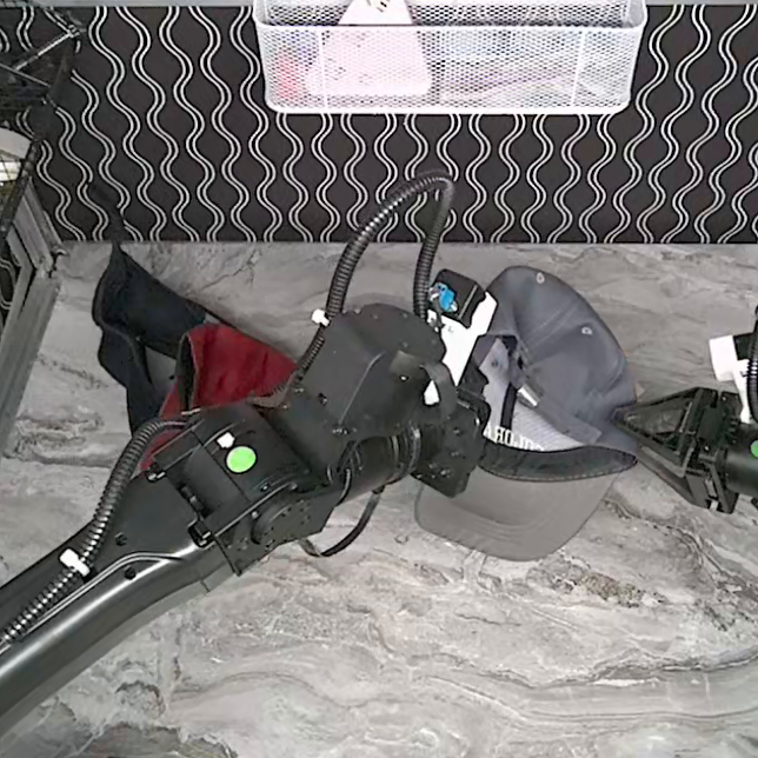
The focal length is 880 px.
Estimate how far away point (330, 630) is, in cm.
89.8
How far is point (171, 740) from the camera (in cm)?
82.9
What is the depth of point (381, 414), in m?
0.505
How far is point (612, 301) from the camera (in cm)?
118.0
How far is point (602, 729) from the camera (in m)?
0.834
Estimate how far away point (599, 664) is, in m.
0.876
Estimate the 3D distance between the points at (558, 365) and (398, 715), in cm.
37.7
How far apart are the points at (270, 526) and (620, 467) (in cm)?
36.9
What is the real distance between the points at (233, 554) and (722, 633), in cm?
62.1
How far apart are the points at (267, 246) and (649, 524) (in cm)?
64.4
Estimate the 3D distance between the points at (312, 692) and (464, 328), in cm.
45.9
